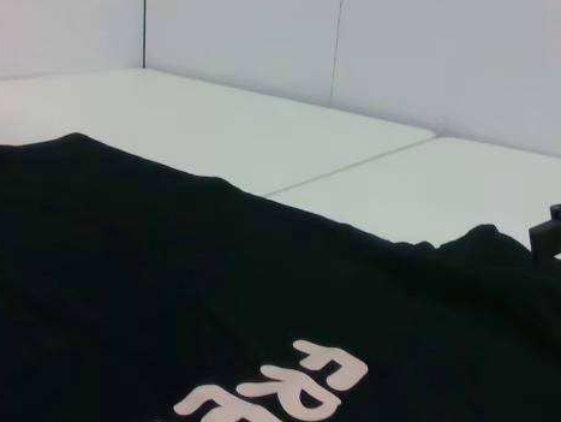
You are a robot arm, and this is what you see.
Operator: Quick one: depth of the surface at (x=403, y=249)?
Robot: 540 millimetres
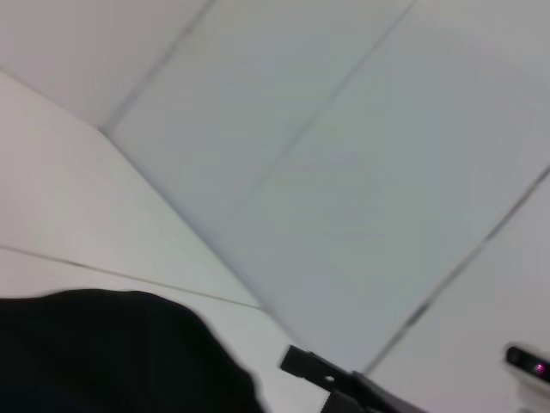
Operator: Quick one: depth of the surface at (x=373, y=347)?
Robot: 828 millimetres
